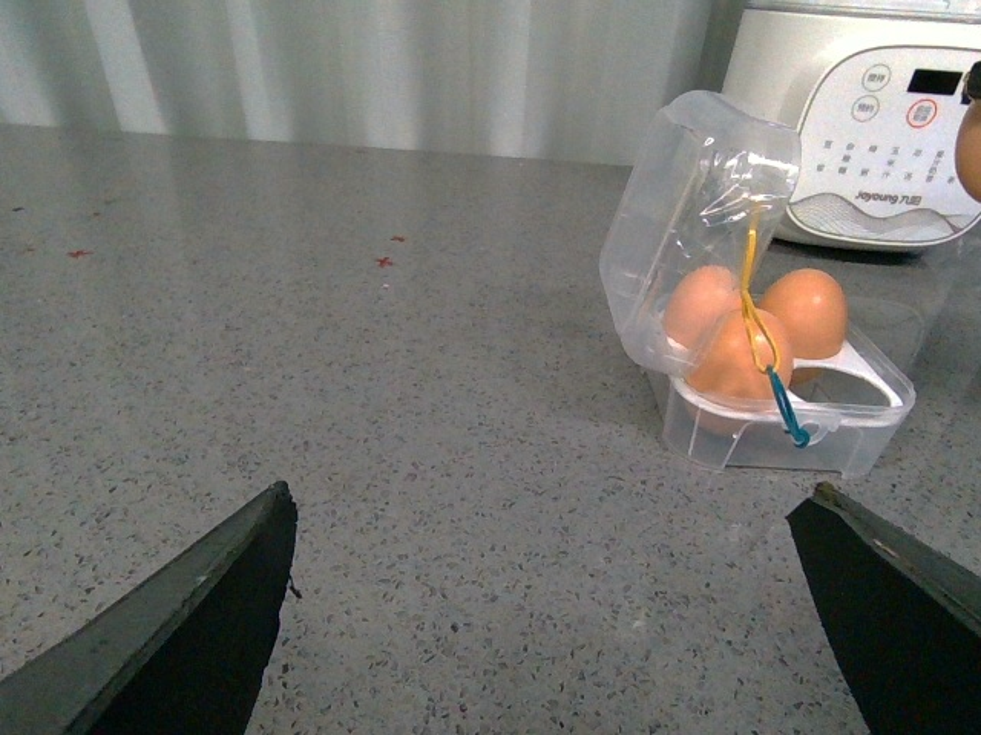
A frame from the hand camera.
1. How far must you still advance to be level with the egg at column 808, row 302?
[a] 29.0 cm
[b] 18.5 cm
[b]
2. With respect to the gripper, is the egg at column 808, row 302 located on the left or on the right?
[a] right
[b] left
[a]
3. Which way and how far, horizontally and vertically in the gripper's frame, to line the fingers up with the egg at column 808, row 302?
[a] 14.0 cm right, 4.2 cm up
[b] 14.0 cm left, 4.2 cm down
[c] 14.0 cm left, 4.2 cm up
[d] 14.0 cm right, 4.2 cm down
[d]
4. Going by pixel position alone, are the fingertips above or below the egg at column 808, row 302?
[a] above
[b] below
[b]
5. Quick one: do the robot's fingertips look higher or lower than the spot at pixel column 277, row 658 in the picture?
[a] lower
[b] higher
[b]
